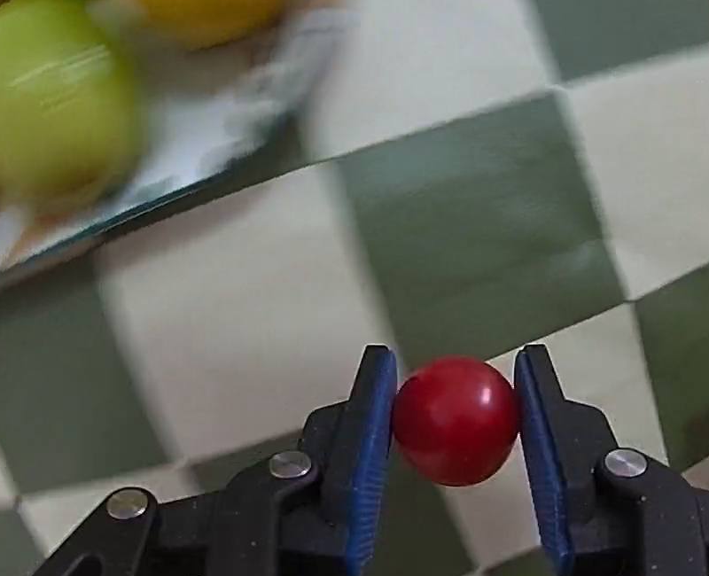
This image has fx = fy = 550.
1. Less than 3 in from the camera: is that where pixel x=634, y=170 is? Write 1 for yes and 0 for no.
0
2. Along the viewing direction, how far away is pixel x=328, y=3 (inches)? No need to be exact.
6 in.
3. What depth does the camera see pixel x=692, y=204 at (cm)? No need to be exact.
17 cm.
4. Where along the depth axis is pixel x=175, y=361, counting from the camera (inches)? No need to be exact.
7 in.
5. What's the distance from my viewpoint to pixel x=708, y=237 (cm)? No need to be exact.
17 cm.
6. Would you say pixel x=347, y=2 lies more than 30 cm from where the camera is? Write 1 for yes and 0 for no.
0
